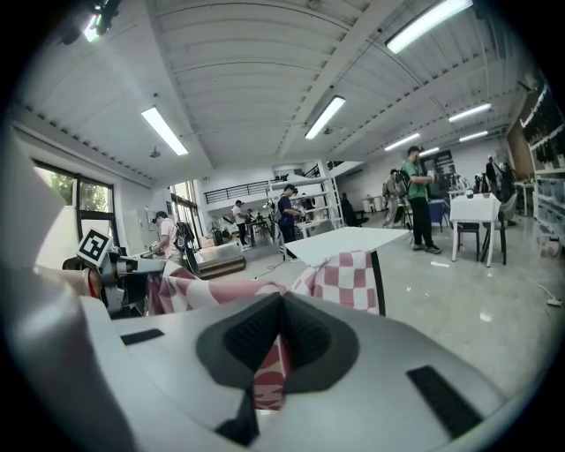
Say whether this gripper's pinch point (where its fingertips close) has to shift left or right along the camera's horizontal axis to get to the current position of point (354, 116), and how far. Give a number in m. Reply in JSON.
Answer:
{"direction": "right", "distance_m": 1.582}

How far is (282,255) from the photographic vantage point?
3544mm

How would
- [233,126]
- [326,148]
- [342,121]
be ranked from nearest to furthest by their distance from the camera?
1. [233,126]
2. [342,121]
3. [326,148]

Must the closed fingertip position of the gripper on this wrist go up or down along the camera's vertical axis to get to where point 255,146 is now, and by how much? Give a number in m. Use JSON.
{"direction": "up", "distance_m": 2.131}

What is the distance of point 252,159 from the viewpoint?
11.772 feet

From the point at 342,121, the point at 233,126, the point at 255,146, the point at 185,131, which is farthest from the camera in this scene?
the point at 255,146

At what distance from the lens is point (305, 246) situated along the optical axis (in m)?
0.969

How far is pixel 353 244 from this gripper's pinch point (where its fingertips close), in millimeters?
784

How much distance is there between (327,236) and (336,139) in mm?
3695

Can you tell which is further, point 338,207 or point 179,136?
point 338,207

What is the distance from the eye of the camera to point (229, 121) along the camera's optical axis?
1927mm

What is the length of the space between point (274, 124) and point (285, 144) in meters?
0.736

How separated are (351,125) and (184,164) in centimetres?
442.5

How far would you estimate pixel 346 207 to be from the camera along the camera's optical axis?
3820 millimetres

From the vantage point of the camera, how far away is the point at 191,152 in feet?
7.921

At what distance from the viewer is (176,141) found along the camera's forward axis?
1.498 metres

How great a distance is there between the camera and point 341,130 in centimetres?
248.0

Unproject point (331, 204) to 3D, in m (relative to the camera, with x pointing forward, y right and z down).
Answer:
(4.141, 1.500, -0.749)

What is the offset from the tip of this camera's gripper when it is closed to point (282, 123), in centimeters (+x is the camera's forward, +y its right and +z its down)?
(221.9, -4.0, -220.4)

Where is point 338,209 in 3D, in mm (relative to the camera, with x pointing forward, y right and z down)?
(4140, 1740, -581)

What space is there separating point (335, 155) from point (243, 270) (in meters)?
4.726

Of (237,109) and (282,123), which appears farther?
(282,123)

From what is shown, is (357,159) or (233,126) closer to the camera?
(233,126)

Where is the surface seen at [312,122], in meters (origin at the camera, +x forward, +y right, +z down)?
(2.462, 0.614, -2.334)

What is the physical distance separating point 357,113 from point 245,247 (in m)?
4.807

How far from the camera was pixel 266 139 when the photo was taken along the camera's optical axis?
2.828 m

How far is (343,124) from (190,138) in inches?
135.83
